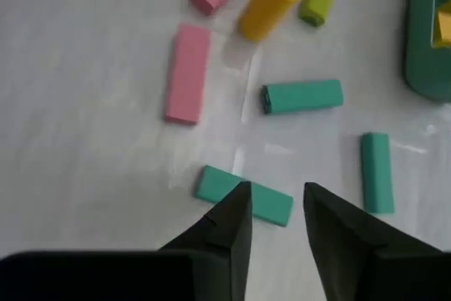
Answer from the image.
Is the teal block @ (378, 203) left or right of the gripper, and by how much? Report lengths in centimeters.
Best guess: 10.7 cm right.
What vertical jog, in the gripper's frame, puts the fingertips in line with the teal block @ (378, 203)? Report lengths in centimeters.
You'd move 7.4 cm down.
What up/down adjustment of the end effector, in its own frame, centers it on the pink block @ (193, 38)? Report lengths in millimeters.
You'd move 64 mm up.
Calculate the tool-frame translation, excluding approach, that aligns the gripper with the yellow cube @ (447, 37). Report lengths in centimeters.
Move 20.0 cm right and 6.9 cm up.
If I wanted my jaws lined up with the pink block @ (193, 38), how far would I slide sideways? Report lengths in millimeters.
That's 52 mm left.
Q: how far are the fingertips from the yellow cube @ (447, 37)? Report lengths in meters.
Around 0.300 m, I'd say.
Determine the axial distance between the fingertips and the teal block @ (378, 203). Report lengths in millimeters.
116 mm forward.
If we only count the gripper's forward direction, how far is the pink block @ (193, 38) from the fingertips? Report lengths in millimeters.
Close to 124 mm.
